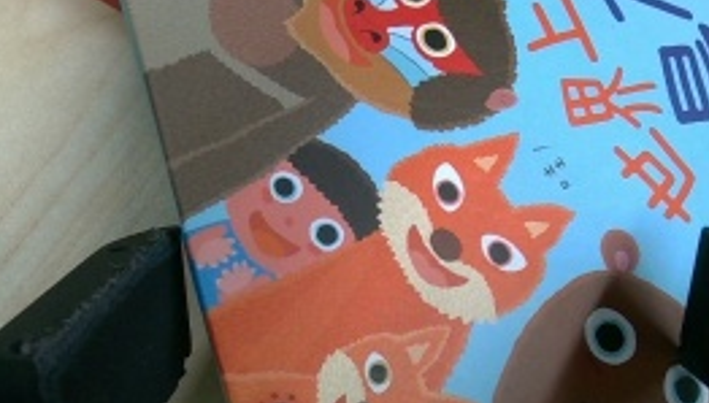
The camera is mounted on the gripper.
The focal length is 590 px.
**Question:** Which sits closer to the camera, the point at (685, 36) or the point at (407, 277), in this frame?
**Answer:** point at (407, 277)

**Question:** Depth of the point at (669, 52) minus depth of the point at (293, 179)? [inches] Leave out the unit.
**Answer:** 0.9

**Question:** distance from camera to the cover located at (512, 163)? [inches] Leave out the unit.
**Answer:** 3.7

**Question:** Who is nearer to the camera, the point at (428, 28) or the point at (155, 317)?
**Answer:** point at (155, 317)

